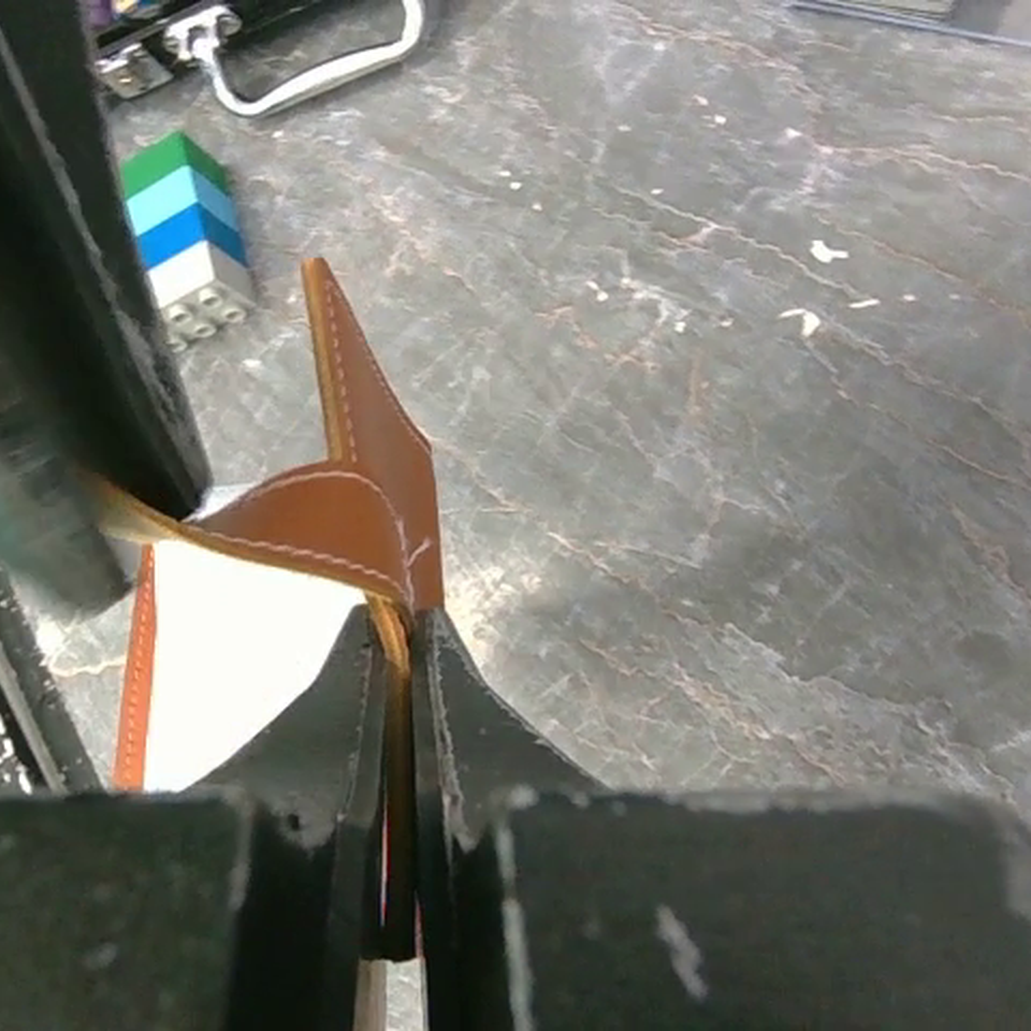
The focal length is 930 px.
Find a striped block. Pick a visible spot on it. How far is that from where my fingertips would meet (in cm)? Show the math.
Where the fingertips would meet: at (405, 626), depth ≈ 14.9 cm
Striped block: at (172, 181), depth ≈ 39.6 cm
Forward = object depth - fingertip depth = 39.6 - 14.9 = 24.7 cm
Right of the fingertips ≈ -10.1 cm
Down from the fingertips ≈ -16.2 cm
Straight-line distance = √(forward² + right² + down²) = √(24.7² + (-10.1)² + (-16.2)²) = 31.2 cm
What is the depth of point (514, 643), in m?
0.332
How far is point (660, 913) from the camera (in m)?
0.031
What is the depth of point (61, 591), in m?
0.100
